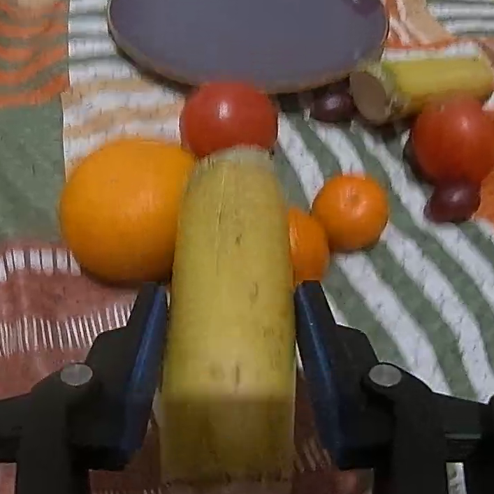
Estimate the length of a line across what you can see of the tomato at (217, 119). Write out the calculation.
Physical size ≈ 4.6 cm
Edge pixels: (179, 125), (277, 111)
Apparent size = √((277 - 179)² + (125 - 111)²) = 99 px
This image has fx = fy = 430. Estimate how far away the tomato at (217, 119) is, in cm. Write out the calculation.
Distance from the camera = focal length × physical size / apparent size = 430 × 4.6 / 99 = 20.0 cm
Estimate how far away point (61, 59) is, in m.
0.247
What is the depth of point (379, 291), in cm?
17.0
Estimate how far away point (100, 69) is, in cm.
24.2
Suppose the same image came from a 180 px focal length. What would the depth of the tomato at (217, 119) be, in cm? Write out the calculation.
Distance from the camera = focal length × physical size / apparent size = 180 × 4.6 / 99 = 8.4 cm
